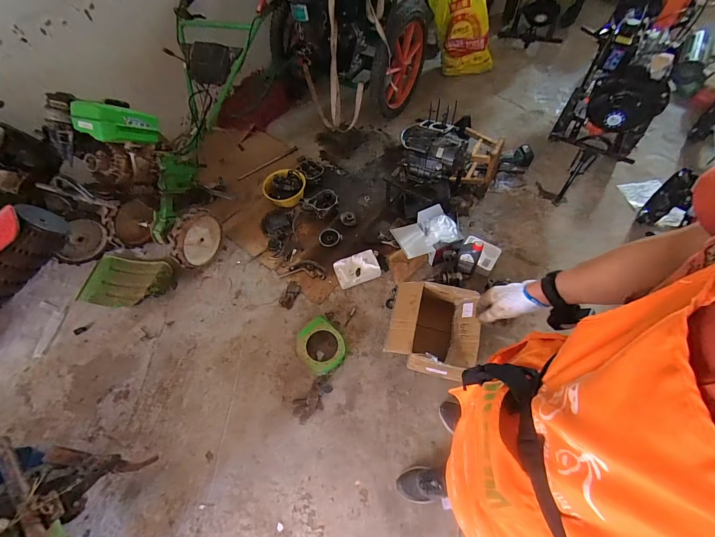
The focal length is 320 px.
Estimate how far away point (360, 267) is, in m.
1.69
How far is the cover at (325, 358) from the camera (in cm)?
145.3
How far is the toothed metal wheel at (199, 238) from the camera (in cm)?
167.7
